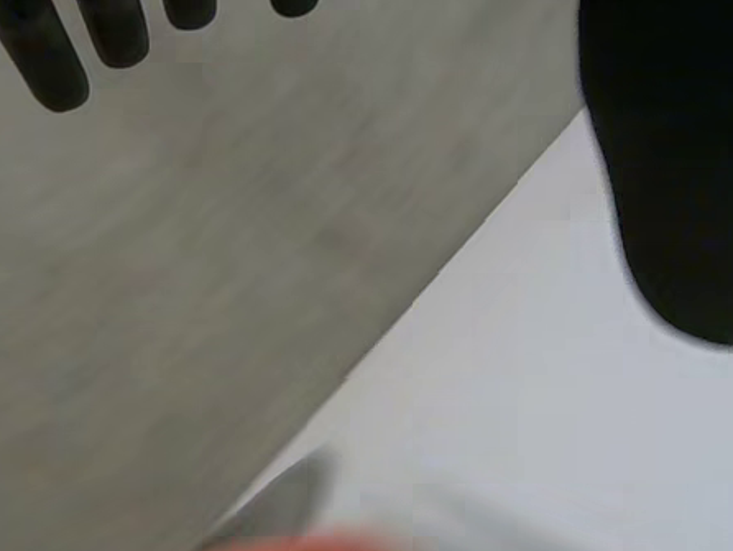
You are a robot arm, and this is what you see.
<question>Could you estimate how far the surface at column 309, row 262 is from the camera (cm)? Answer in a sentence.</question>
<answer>The depth is 62.9 centimetres.</answer>
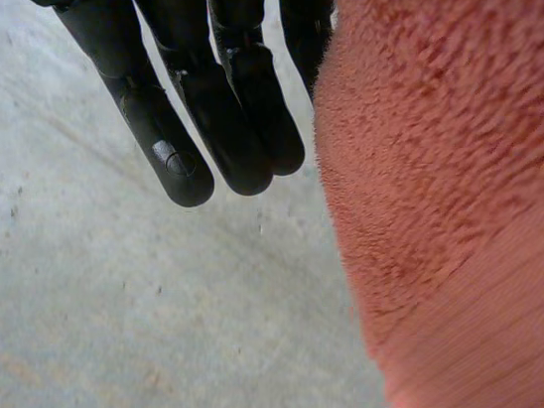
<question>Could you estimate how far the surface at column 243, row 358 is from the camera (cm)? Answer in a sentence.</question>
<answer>The depth is 65.8 centimetres.</answer>
